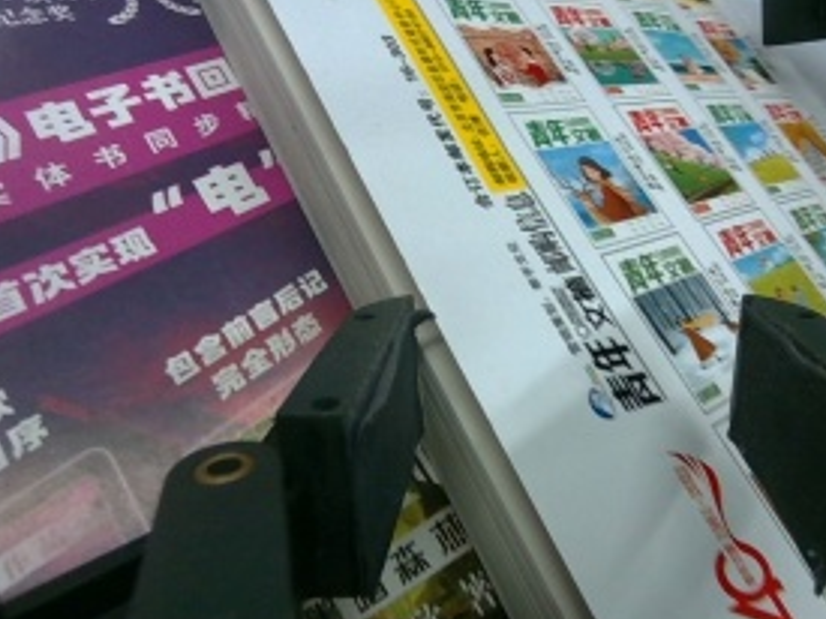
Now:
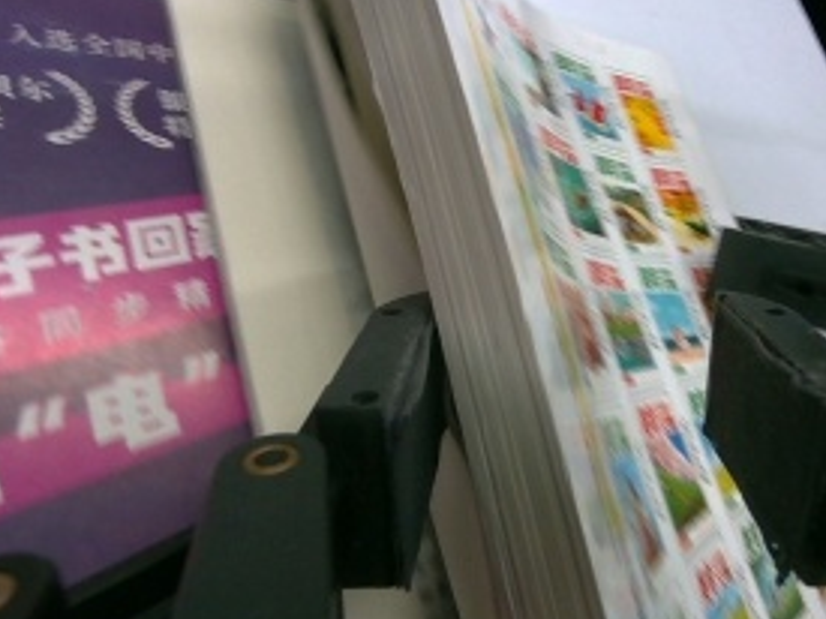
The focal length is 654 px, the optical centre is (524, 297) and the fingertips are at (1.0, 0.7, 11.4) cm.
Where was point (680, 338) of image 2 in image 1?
[692, 65]
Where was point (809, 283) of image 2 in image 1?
out of view
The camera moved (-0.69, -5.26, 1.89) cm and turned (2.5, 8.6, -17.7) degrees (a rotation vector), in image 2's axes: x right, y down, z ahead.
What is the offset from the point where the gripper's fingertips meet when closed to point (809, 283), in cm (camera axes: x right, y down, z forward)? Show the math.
Match in image 1: out of view, so can't triangulate
Estimated depth ~ 18.6 cm
Right of the camera = (x - centre x) * depth / focal length = (809 - 524) * 18.6 / 654 = 8.1 cm
Down from the camera = (y - centre y) * depth / focal length = (283 - 297) * 18.6 / 654 = -0.4 cm
Offset = (right, down, depth) - fingertips = (8.1, -0.4, 18.6) - (1.0, 0.7, 11.4) = (7.1, -1.1, 7.2) cm
If I closed now, would that point be between the fingertips? no
